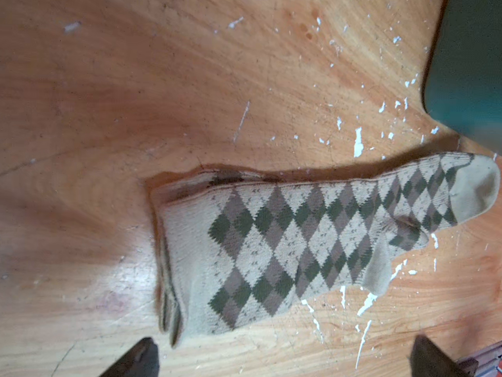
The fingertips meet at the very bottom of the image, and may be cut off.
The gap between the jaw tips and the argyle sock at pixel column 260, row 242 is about 6.9 centimeters.
